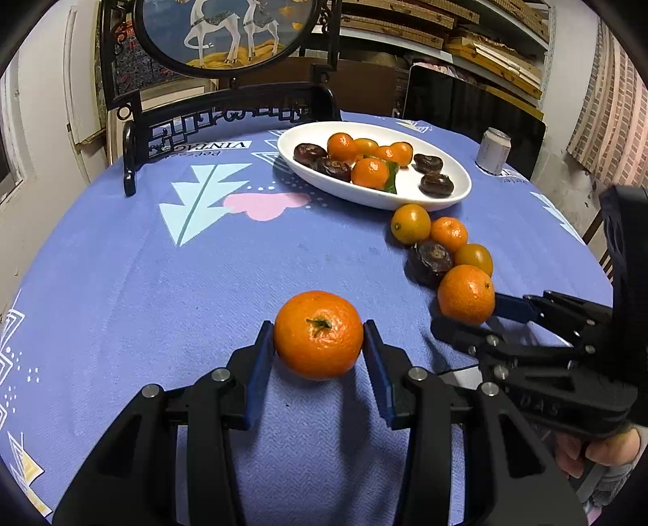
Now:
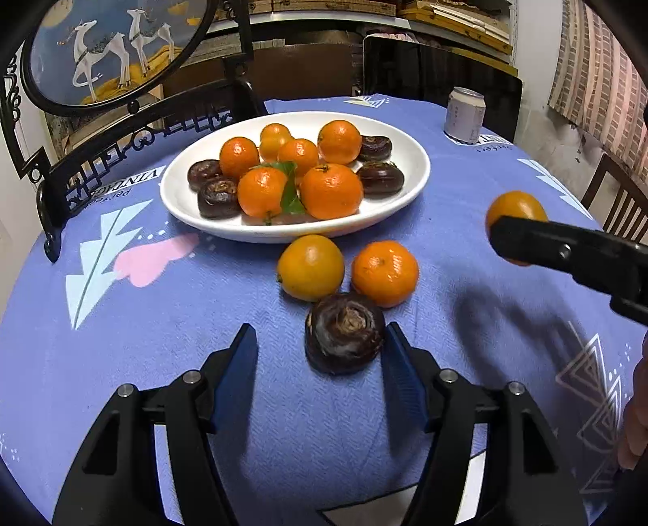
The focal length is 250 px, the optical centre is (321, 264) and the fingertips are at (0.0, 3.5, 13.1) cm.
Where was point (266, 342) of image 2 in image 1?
[380, 265]
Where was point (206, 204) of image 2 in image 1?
[326, 173]
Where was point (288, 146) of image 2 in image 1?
[379, 149]
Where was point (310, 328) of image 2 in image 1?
[417, 252]
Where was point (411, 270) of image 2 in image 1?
[464, 234]
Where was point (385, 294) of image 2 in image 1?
[451, 244]
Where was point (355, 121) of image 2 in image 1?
[413, 142]
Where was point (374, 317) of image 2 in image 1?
[448, 254]
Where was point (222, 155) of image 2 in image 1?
[331, 143]
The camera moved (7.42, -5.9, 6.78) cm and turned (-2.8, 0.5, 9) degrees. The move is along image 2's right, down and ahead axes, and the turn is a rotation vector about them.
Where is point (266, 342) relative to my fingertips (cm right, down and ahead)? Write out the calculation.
Same point in image 1: (380, 265)
Lens distortion: small
With the camera's turn undone = (380, 265) rotated by (2.8, -0.5, -9) degrees = (376, 244)
Parallax in x = 376 - 266 = 110 px
Pixels from centre = 376 - 321 = 55 px
Depth = (focal length * move right - pixels from centre * move ahead) / parallax = (250 * 7.42 - 55 * 6.78) / 110 = (1855 - 372.9) / 110 = 1482.1 / 110 = 13.5 cm
Right of the camera: about -3.1 cm
Down from the camera: about 4.4 cm
From the fingertips = (right, down, depth) - fingertips = (-3.1, 4.4, 13.5) - (0.0, 3.5, 13.1) = (-3.1, 0.9, 0.4) cm
Would the fingertips close on that exact spot? maybe
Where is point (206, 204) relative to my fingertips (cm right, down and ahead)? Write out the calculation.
Same point in image 1: (326, 173)
Lens distortion: too large to triangulate
Depth by eye: about 17.1 cm
Right of the camera: about -8.7 cm
Down from the camera: about -4.6 cm
From the fingertips = (right, down, depth) - fingertips = (-8.7, -4.6, 17.1) - (0.0, 3.5, 13.1) = (-8.7, -8.1, 4.0) cm
Would the fingertips close on that exact spot? no
